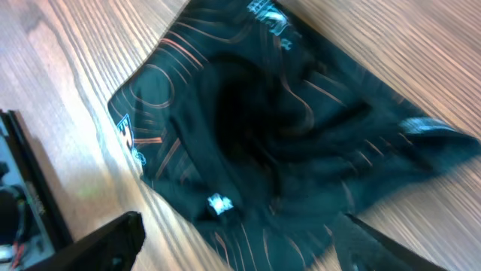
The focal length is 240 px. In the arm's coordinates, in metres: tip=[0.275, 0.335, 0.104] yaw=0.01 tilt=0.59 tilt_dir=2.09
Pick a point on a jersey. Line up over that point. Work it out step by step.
Jersey: at (285, 135)
Spot straight below the gripper: (281, 187)
Gap right in the picture ≈ 0.004 m
Gap up in the picture ≈ 0.043 m
Picture right, in the arm's axes = (cos(yaw), sin(yaw)) = (cos(0.01), sin(0.01)) = (1.000, 0.010)
Picture up, in the arm's axes = (-sin(yaw), cos(yaw)) = (-0.010, 1.000)
Move = gap right × picture right + gap up × picture up = 0.004 × (1.000, 0.010) + 0.043 × (-0.010, 1.000) = (0.004, 0.043) m
New position = tip + move = (0.275, 0.335) + (0.004, 0.043) = (0.279, 0.378) m
Distance to move = √(0.004² + 0.043²) = 0.043 m
Lined up to begin with (within 0.02 m)? 0.043 ≥ 0.02, so no
